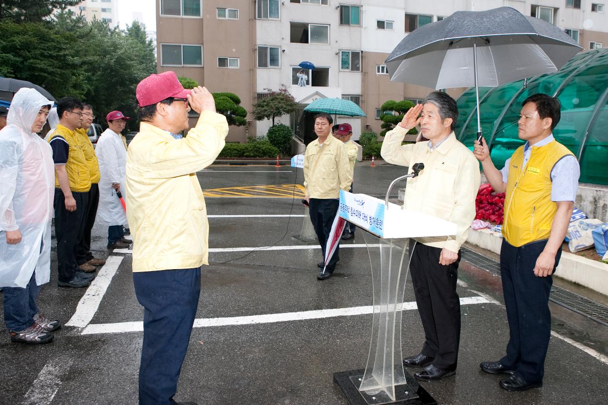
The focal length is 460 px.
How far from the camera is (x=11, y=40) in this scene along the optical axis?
69.2 feet

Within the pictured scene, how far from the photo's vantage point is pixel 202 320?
440 centimetres

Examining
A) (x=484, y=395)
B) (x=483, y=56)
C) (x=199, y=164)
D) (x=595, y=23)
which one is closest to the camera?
(x=199, y=164)

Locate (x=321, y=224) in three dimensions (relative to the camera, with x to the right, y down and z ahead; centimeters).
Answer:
(23, 29, 590)

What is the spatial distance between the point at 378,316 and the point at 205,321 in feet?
6.39

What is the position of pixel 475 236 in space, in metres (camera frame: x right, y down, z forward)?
(2.73, 0.54, 7.25)

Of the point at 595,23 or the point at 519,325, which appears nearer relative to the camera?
the point at 519,325

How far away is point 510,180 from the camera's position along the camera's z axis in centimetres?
349

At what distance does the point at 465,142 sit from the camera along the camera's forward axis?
10.2 meters

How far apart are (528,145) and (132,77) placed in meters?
38.5

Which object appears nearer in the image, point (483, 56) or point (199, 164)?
point (199, 164)

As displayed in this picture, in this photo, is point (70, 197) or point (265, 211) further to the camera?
point (265, 211)

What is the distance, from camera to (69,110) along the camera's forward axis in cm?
520

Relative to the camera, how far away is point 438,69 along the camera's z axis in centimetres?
427

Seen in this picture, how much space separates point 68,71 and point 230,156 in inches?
366

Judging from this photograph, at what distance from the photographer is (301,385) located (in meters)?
3.33

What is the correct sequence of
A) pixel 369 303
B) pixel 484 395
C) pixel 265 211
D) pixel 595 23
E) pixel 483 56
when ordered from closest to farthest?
pixel 484 395 → pixel 483 56 → pixel 369 303 → pixel 265 211 → pixel 595 23

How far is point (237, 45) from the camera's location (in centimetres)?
2861

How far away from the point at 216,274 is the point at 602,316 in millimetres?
4276

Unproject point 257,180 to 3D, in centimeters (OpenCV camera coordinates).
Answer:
(-159, -77, 1566)

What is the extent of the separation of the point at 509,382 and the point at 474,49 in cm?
260

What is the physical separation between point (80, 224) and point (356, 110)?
607cm

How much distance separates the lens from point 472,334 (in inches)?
166
